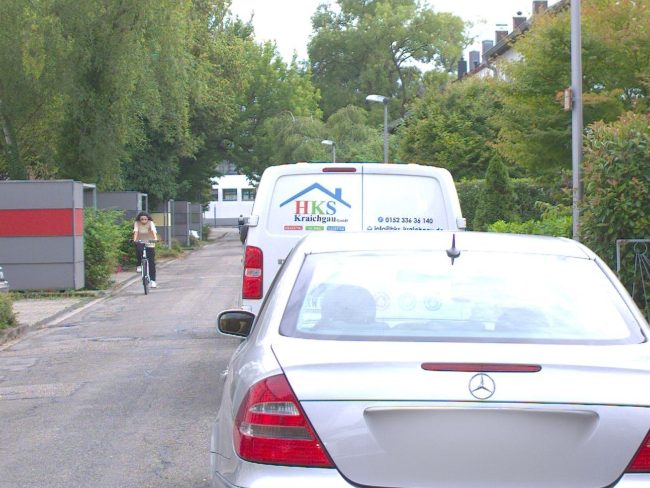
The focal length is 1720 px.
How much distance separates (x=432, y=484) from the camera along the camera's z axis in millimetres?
5577

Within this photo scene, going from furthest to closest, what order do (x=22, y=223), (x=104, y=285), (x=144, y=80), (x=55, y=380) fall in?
1. (x=144, y=80)
2. (x=104, y=285)
3. (x=22, y=223)
4. (x=55, y=380)

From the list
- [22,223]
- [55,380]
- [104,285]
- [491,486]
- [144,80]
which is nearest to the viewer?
[491,486]

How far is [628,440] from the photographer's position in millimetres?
5477

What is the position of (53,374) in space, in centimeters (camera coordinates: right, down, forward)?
(-271, 130, 1726)

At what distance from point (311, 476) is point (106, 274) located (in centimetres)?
3320

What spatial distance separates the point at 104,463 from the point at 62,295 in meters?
24.1

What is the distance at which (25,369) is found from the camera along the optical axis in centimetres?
1818

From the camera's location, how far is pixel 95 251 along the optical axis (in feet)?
118

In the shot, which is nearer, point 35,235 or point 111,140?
point 35,235

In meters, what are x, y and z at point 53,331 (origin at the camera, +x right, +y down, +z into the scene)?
(-3.81, 1.22, 24.18)

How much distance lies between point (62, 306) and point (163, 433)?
19.3m

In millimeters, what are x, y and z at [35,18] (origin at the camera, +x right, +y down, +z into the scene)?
(-8270, -6408, 49226)

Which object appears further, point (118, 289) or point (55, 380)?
point (118, 289)

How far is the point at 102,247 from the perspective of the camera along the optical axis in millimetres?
38003

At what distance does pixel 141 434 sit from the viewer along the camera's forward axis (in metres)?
12.0

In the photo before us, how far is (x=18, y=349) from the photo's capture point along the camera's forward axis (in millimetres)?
21154

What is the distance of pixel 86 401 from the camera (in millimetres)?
14320

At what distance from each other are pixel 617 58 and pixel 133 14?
31.1 m

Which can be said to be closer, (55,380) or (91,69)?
(55,380)

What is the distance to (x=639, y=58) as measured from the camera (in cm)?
1915

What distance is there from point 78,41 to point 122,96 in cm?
435

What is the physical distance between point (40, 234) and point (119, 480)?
25.6 metres
